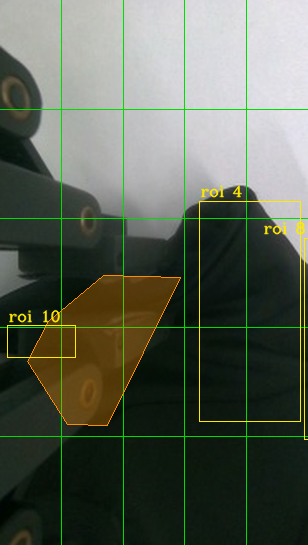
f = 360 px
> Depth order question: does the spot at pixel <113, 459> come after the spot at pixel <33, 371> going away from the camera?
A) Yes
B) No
A) Yes
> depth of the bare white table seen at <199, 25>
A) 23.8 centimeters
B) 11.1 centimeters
B) 11.1 centimeters
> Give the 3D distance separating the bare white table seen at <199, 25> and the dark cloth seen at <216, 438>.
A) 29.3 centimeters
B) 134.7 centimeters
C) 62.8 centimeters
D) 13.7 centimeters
D) 13.7 centimeters
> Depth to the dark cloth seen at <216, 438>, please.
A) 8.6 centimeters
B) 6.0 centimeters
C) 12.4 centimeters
C) 12.4 centimeters
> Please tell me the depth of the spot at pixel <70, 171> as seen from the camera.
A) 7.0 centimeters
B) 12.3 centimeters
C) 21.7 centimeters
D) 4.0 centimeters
B) 12.3 centimeters
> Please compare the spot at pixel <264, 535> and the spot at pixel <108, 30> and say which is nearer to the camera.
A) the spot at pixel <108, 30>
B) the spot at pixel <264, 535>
A) the spot at pixel <108, 30>
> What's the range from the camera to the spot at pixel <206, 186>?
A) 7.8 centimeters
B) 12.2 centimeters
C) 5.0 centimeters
B) 12.2 centimeters
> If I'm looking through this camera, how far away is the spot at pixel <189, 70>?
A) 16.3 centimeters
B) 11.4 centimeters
B) 11.4 centimeters
